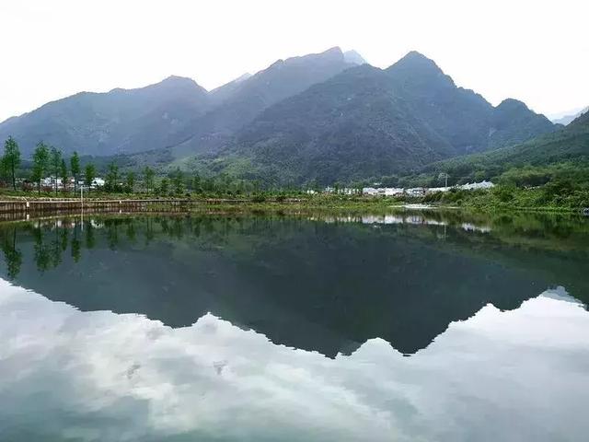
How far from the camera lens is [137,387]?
8.60 m

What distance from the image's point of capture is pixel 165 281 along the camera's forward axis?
18.8 m

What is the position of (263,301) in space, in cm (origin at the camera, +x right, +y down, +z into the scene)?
(-99, 257, 1564)

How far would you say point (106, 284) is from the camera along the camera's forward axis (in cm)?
1788

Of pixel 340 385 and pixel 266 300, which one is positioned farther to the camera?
pixel 266 300

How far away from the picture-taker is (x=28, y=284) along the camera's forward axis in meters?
17.8

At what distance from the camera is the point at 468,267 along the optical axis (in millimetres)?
23188

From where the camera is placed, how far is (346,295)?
16500 mm

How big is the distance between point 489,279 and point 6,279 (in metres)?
19.0

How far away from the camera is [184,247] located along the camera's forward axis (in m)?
30.1

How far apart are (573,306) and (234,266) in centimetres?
1378

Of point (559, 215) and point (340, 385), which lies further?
point (559, 215)

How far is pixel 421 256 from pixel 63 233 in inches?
1057

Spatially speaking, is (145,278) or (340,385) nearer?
(340,385)

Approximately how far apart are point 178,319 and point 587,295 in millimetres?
14229

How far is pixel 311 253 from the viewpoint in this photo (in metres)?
27.7

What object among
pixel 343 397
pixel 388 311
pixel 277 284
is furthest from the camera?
pixel 277 284

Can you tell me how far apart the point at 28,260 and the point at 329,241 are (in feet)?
62.1

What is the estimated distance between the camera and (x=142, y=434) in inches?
272

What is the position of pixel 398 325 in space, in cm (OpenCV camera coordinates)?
(278, 280, 1312)

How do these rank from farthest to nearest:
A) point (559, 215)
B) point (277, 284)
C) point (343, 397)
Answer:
point (559, 215)
point (277, 284)
point (343, 397)

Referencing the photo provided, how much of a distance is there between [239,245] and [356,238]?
9.66 m

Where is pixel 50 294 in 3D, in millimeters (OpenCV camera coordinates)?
(-8150, 2440, 16328)
